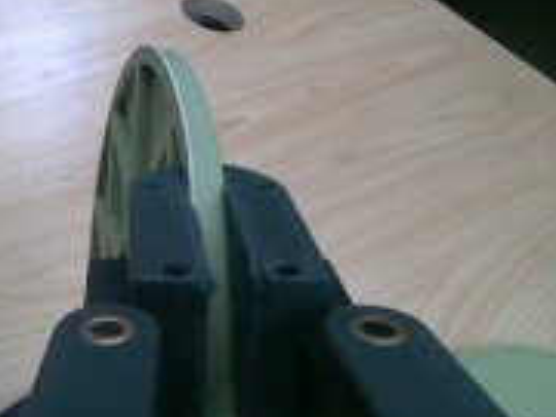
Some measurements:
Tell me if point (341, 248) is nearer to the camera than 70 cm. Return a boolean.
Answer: True
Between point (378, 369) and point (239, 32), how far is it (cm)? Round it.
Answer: My estimate is 44 cm.
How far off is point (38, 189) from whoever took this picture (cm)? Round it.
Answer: Point (38, 189) sits about 32 cm away.
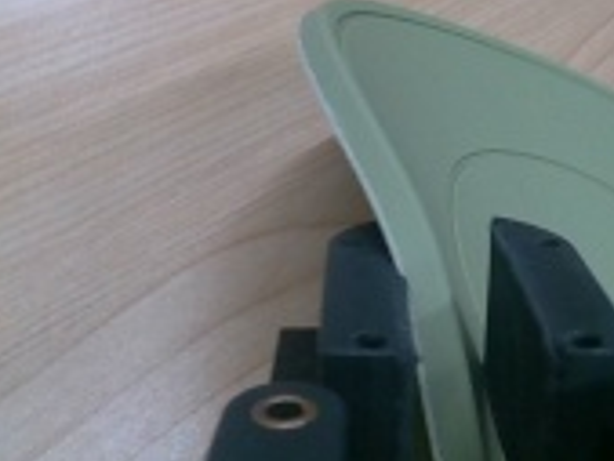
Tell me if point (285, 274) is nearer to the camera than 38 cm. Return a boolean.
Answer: True
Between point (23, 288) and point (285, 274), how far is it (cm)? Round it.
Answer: My estimate is 5 cm.
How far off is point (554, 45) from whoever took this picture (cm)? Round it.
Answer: Point (554, 45) sits about 23 cm away.
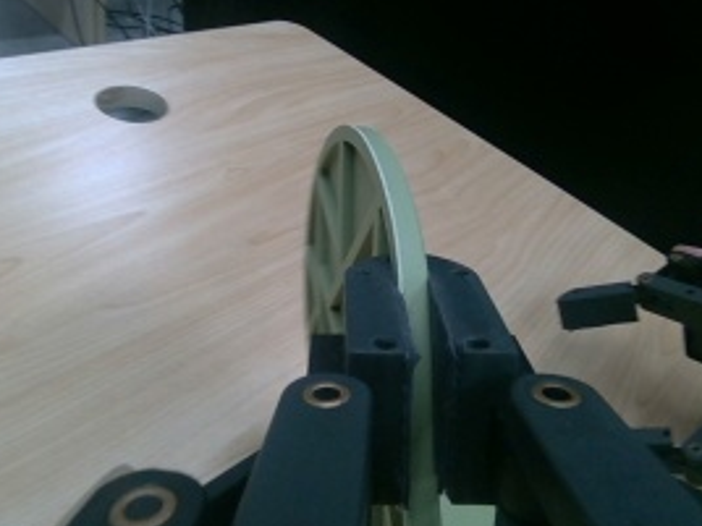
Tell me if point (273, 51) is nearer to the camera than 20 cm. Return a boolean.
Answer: False
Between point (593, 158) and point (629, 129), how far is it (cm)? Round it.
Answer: My estimate is 6 cm.
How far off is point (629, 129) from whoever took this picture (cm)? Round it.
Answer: Point (629, 129) sits about 77 cm away.
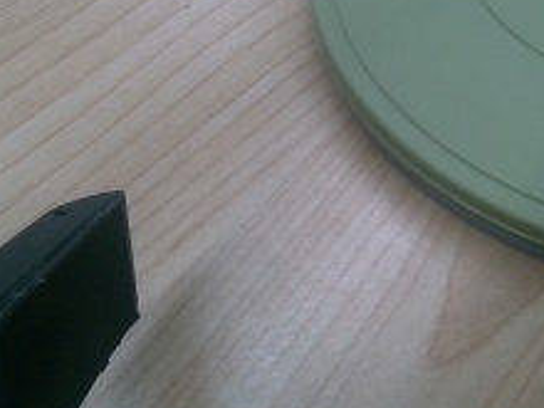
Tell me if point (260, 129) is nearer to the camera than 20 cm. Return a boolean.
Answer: True
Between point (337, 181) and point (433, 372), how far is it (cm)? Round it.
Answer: My estimate is 5 cm.
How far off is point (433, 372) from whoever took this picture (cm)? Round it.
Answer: Point (433, 372) sits about 10 cm away.
